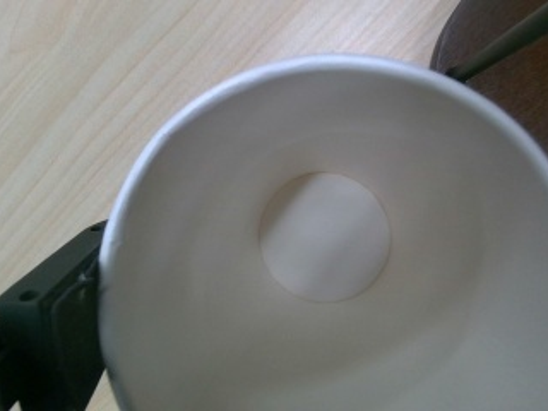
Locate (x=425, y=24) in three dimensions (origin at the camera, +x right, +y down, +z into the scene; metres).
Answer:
(0.067, -0.079, 0.162)

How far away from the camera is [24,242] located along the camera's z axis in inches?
7.50

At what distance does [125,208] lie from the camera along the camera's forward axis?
0.07 meters

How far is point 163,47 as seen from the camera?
0.576 ft

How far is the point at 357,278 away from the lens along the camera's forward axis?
166 millimetres

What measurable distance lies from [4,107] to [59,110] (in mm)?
30

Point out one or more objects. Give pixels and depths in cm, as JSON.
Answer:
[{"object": "empty cup", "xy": [326, 235], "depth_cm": 16.7}]

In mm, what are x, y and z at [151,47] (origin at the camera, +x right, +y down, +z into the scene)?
(-58, -75, 176)

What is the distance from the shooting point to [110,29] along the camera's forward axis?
17.8 cm

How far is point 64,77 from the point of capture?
7.16 inches

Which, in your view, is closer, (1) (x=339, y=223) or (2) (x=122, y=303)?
(2) (x=122, y=303)

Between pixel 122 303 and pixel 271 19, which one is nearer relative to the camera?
pixel 122 303

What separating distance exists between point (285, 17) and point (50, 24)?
0.379 ft

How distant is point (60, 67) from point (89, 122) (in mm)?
31

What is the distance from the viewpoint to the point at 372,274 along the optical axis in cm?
16.5

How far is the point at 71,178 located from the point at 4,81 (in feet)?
0.20

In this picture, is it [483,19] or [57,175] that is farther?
[57,175]

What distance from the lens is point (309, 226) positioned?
0.549ft
